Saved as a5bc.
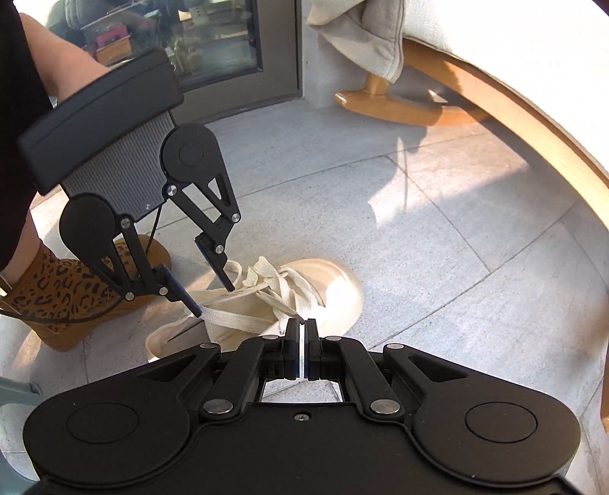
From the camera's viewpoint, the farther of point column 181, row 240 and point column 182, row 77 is point column 182, row 77.
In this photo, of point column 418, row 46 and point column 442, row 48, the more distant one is point column 418, row 46.
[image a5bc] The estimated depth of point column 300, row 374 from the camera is 10.7cm.
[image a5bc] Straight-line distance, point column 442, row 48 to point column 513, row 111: 11.3cm.
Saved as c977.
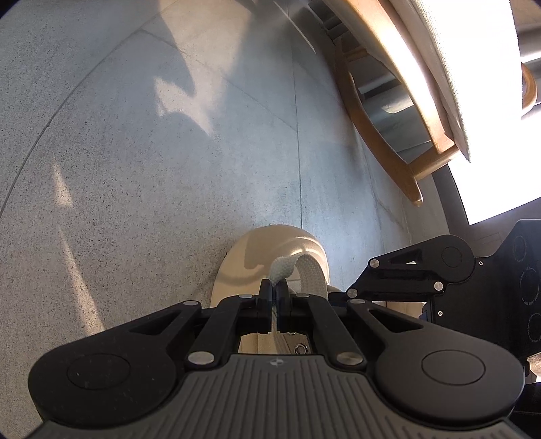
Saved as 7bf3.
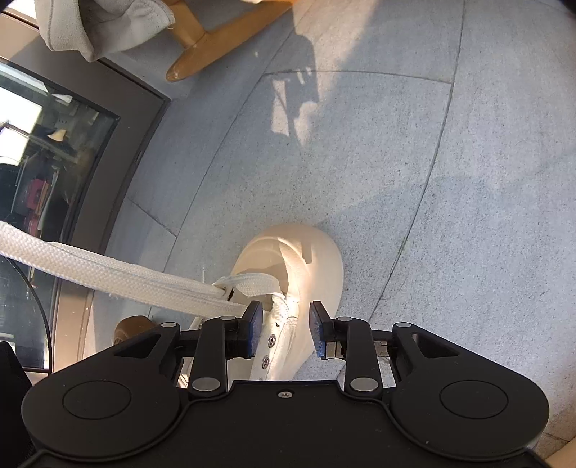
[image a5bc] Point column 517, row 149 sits 57.1cm from the camera.
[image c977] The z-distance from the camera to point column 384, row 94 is 73.9cm.
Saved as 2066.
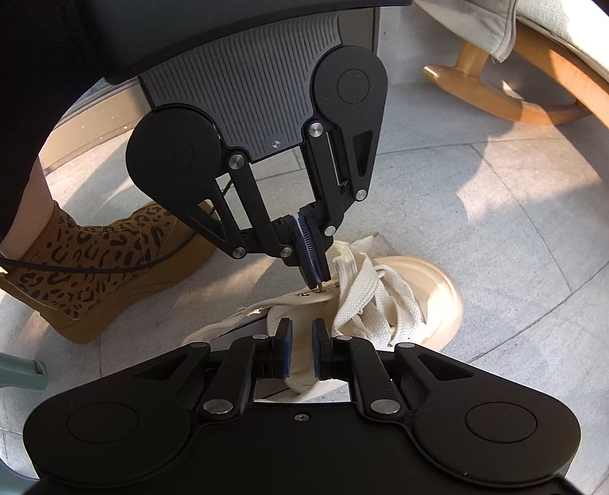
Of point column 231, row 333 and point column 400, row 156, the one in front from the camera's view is point column 231, row 333.
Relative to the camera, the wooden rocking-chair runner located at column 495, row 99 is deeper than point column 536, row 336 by 12.4cm.
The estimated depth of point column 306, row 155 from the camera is 13.5cm.
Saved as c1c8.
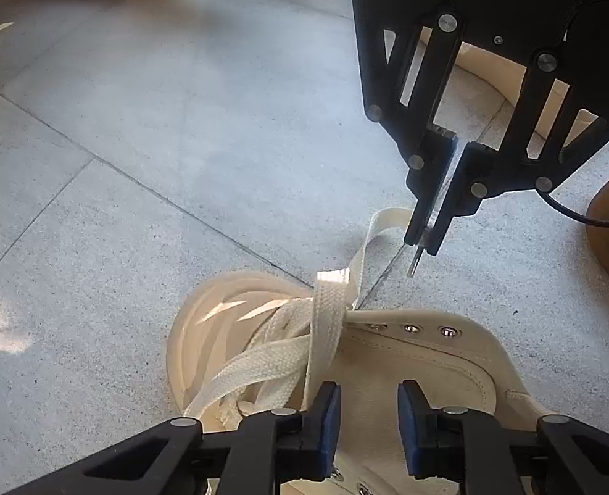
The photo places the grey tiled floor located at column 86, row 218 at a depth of 36.1cm.
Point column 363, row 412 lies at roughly 18.9cm from the camera.
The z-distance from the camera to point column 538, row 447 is 8.8cm.
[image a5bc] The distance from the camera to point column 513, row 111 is 23.3cm.
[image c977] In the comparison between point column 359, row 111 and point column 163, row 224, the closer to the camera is point column 163, row 224.
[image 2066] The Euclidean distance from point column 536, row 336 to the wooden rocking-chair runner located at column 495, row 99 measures 39.7cm.
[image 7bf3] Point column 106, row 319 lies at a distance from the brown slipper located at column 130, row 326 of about 23.4cm.
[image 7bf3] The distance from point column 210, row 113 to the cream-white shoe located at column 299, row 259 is 37.0cm.
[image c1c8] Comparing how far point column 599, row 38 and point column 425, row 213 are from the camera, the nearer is point column 599, row 38.
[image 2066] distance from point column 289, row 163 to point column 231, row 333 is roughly 27.4cm
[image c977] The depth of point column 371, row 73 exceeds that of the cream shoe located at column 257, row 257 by 56.3cm.
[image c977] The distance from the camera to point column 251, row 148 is 30.4cm.
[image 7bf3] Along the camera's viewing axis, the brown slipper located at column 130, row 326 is 34.0cm out.
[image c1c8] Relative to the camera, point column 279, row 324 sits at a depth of 20.4cm.
